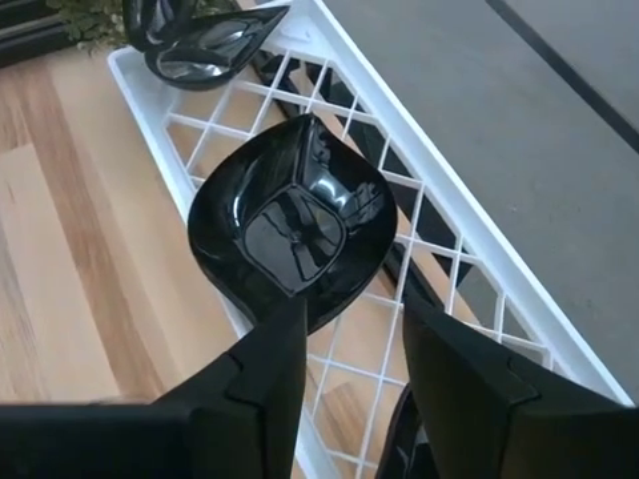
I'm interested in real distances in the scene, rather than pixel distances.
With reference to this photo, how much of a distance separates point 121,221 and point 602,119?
5.815ft

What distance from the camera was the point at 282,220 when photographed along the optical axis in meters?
0.187

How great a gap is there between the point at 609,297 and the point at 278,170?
4.755 feet

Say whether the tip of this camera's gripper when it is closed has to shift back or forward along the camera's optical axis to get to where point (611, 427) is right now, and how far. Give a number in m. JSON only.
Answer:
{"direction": "back", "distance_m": 0.068}

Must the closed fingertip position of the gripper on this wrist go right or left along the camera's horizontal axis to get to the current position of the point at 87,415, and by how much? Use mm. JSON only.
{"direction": "left", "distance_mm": 28}

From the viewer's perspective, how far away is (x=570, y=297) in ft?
4.267

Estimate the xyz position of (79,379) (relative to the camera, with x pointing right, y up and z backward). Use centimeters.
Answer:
(-17.9, -10.4, -31.5)

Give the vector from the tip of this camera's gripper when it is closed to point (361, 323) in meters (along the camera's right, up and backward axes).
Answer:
(0.025, -0.050, -0.240)

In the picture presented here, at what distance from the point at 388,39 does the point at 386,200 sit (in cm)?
167.4

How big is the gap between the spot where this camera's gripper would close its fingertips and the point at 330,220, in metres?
0.082

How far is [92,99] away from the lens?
0.423 meters

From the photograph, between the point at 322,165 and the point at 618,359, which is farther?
the point at 618,359

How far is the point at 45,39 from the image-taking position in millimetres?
433

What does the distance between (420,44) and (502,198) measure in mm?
703

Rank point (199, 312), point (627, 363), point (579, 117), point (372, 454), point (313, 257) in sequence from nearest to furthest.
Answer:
point (313, 257), point (372, 454), point (199, 312), point (627, 363), point (579, 117)

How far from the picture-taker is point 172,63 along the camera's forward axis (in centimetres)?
23.9

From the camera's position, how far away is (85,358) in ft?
1.054

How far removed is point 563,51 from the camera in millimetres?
1714

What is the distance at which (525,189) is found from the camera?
1439mm

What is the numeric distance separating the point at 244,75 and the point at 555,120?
5.350 ft

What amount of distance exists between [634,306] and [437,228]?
1416mm

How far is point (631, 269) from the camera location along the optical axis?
1.356m

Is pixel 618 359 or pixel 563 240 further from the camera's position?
pixel 563 240

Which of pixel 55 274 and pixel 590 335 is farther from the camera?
pixel 590 335

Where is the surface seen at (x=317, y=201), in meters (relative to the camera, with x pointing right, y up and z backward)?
(-0.001, 0.017, -0.189)

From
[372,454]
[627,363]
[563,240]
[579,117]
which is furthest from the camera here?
[579,117]

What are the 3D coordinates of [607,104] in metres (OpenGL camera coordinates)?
(1.082, 0.507, -1.616)
